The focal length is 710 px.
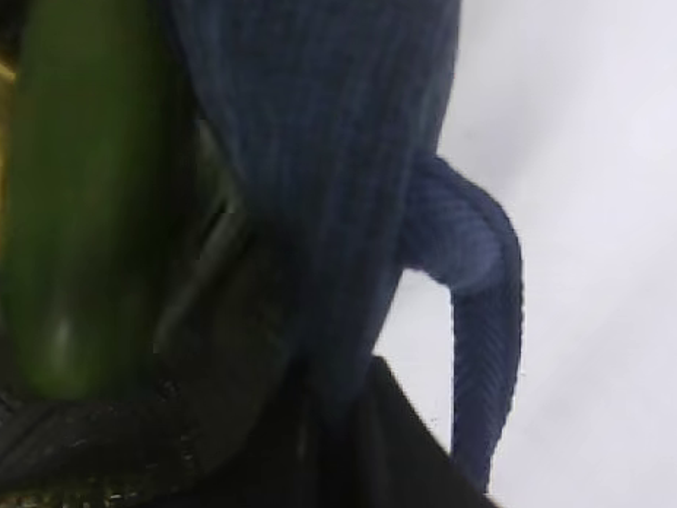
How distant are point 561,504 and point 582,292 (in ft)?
0.335

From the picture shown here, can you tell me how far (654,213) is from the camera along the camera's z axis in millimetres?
334

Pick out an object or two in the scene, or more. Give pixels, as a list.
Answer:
- cucumber (78,196)

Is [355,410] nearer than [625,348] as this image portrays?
Yes

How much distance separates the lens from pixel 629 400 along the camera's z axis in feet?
1.126

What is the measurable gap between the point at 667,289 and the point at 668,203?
0.134 ft

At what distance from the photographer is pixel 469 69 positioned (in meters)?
0.313

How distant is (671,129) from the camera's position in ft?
1.086

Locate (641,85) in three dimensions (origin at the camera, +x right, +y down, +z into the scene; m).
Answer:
(0.137, -0.076, 0.326)

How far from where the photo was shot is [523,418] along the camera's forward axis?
33.4 centimetres

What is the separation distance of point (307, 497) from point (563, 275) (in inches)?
10.78

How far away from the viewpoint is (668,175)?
333mm

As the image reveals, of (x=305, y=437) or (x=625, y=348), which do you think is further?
(x=625, y=348)

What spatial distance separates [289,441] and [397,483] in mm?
16

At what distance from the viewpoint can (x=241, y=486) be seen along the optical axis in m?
0.080

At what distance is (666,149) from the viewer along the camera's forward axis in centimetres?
33.2

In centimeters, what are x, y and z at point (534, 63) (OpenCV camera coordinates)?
(8.7, -8.4, 31.7)
